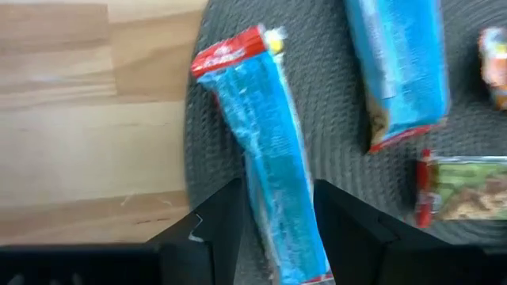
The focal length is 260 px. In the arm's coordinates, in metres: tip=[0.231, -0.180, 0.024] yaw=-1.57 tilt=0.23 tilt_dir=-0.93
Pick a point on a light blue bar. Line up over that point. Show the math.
Light blue bar: at (265, 158)
Spot straight below the gripper: (277, 186)
Offset right in the picture ≈ -0.005 m
Offset up in the picture ≈ 0.013 m
Picture right, in the arm's axes = (cos(yaw), sin(yaw)) = (cos(-1.57), sin(-1.57)) = (0.001, -1.000)
Picture up, in the arm's axes = (-sin(yaw), cos(yaw)) = (1.000, 0.001)
Move = offset right × picture right + offset up × picture up = -0.005 × (0.001, -1.000) + 0.013 × (1.000, 0.001) = (0.013, 0.005) m
New position = tip + move = (0.231, -0.180) + (0.013, 0.005) = (0.244, -0.175) m
Length of the move = √(0.013² + 0.005²) = 0.014 m
Already lined up (within 0.02 m)? 0.014 < 0.02, so yes
